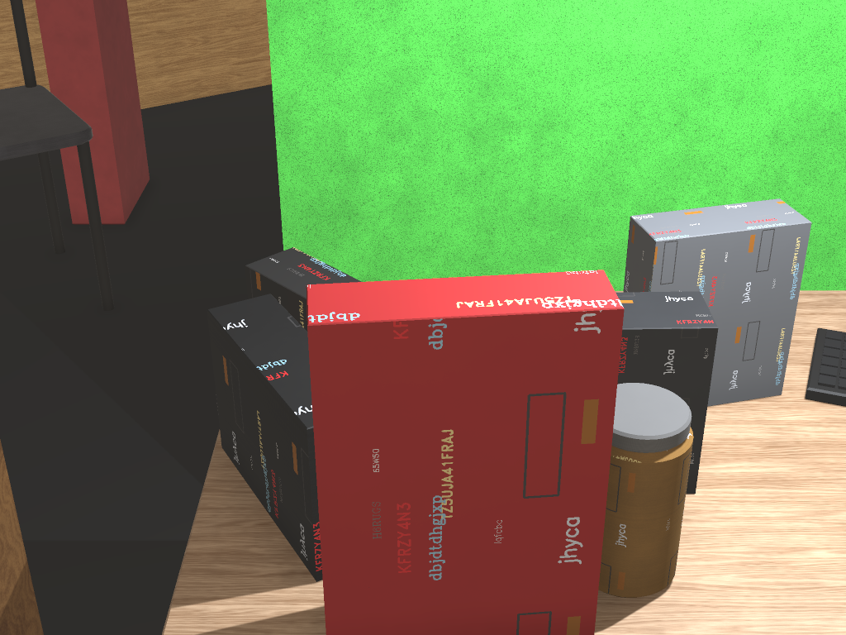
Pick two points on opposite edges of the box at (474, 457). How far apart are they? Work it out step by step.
Actual span ≈ 19.8 cm
Edges: (315, 466), (611, 451)
Span in pixels = √((611 - 315)² + (466 - 451)²) = 296 px
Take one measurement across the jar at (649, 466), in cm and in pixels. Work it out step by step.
Actual span ≈ 16.3 cm
Edges: (638, 596), (657, 386)
Span in pixels = √((657 - 638)² + (596 - 386)²) = 211 px
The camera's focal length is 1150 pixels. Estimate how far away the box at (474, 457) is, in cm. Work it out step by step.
Depth = focal length × actual span / span in pixels = 1150 × 19.8 / 296 = 76.9 cm
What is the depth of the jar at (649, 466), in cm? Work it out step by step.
Depth = focal length × actual span / span in pixels = 1150 × 16.3 / 211 = 88.8 cm
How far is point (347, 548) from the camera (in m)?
0.794
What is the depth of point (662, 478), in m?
0.833
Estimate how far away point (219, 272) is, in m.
2.993
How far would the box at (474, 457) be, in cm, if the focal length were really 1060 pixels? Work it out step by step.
Depth = focal length × actual span / span in pixels = 1060 × 19.8 / 296 = 70.9 cm
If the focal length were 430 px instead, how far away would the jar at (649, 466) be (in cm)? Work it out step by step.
Depth = focal length × actual span / span in pixels = 430 × 16.3 / 211 = 33.2 cm
